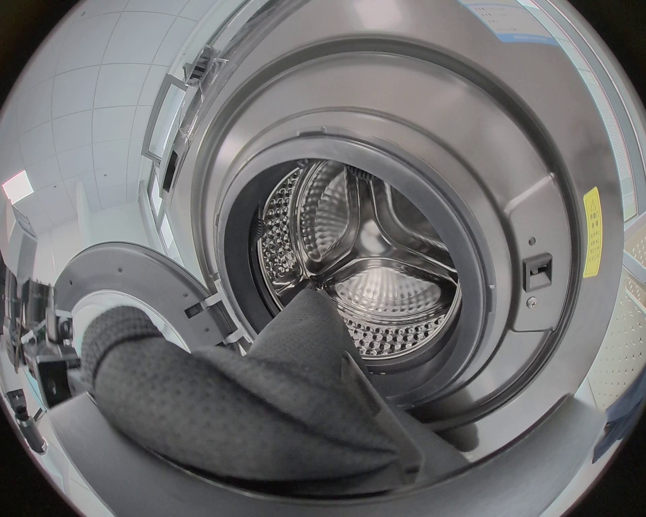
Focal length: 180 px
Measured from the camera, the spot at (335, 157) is 10.5cm away.
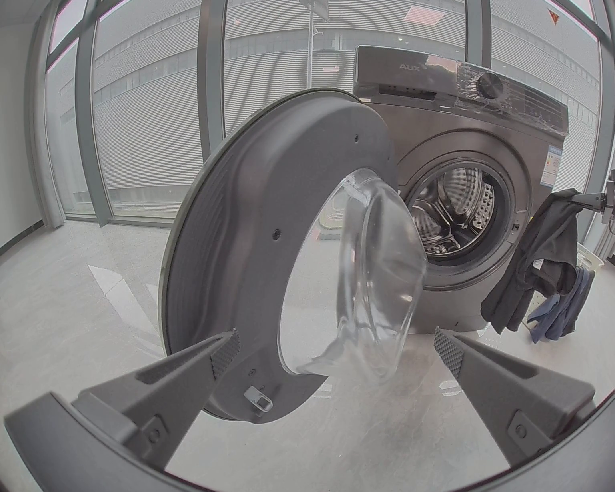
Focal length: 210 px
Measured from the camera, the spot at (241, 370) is 15.2cm away.
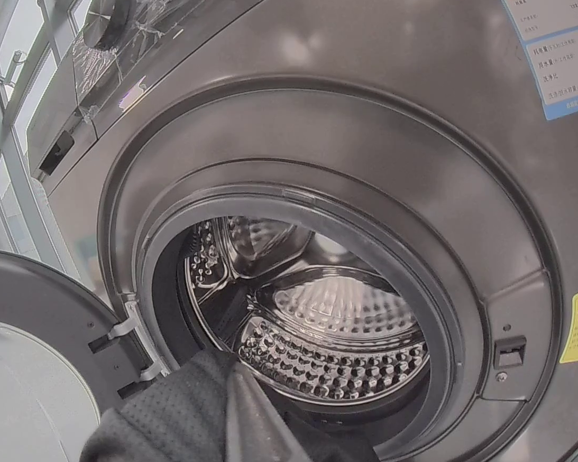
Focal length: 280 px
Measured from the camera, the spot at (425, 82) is 12.3cm away.
